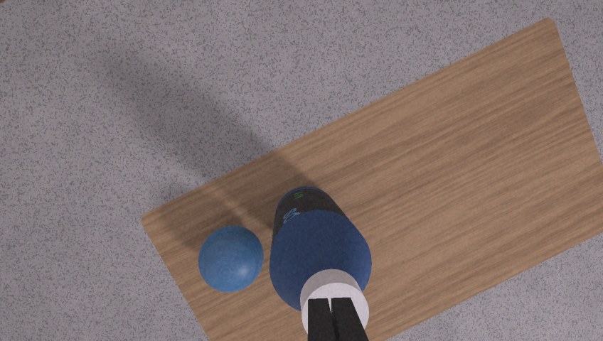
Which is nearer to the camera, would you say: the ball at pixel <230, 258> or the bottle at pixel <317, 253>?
bottle
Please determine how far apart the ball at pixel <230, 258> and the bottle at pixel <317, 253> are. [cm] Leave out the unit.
10.3
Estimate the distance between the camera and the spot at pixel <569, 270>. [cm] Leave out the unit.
30.3
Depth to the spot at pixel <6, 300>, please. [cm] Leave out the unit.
26.7
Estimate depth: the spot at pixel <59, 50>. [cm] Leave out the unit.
24.6
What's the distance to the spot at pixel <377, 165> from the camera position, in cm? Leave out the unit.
27.6
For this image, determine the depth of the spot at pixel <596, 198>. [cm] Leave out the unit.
29.6
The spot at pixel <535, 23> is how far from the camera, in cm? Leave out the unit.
27.1
